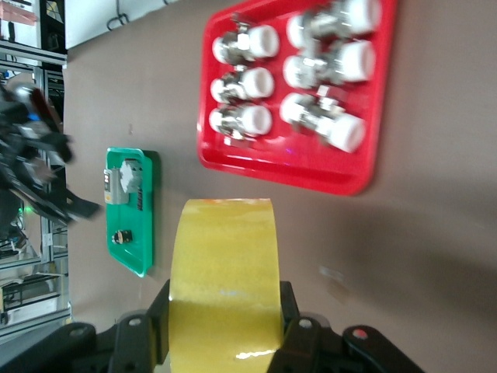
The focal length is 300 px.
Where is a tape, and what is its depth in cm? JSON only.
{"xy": [225, 306], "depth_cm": 13.6}
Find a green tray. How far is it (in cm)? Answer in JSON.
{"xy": [135, 256], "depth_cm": 83.1}
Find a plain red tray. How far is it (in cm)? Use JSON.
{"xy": [289, 157], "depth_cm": 43.8}
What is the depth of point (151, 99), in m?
0.736
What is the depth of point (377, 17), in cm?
31.8
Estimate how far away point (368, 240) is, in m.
0.366
